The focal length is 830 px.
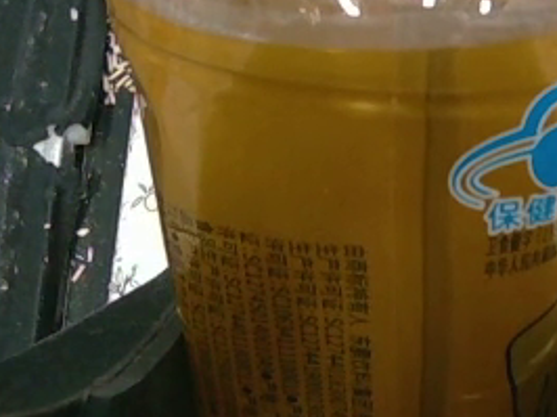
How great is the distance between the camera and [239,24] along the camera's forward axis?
0.224ft

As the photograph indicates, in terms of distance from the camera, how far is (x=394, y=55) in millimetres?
64

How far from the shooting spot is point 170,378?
0.088m

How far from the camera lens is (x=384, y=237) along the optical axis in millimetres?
75

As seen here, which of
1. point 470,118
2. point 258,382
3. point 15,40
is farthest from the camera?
point 15,40

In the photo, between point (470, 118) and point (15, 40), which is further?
point (15, 40)

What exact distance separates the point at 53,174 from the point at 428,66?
232 millimetres

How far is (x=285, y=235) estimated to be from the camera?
78mm

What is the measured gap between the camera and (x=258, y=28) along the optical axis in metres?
0.068

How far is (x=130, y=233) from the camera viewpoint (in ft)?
0.865

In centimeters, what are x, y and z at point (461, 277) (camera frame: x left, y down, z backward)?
(-1.7, 0.6, -7.7)

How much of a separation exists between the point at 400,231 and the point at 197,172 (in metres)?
0.020

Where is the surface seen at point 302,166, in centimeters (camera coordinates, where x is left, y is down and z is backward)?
(-0.2, -0.4, -7.3)

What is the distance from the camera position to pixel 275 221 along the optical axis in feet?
0.254

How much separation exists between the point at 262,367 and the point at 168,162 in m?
0.024

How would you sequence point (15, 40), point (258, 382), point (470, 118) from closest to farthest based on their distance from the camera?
point (470, 118) < point (258, 382) < point (15, 40)

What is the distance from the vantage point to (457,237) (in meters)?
0.074

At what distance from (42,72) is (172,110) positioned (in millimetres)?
223

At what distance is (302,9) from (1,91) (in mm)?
241

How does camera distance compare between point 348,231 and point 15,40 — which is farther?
point 15,40

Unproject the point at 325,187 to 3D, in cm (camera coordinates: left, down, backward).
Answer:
(-0.4, -0.2, -7.3)

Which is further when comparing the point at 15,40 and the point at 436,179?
the point at 15,40
